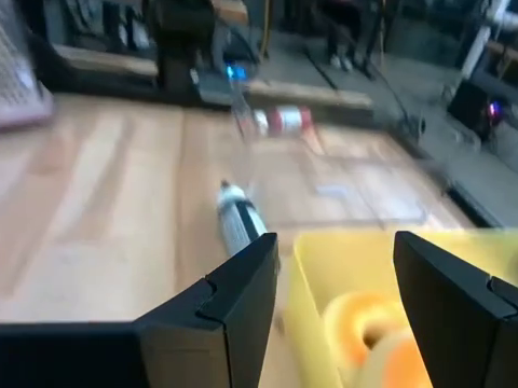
Measured in the wrist cam image, the yellow bin located at (496, 254)'s vertical distance from the end effector's aim line is 11.9 cm down.
Along the camera's viewing axis, the yellow bin located at (496, 254) is 33.5 cm out.
From the hand's current position, the yellow bin located at (496, 254) is to the right.
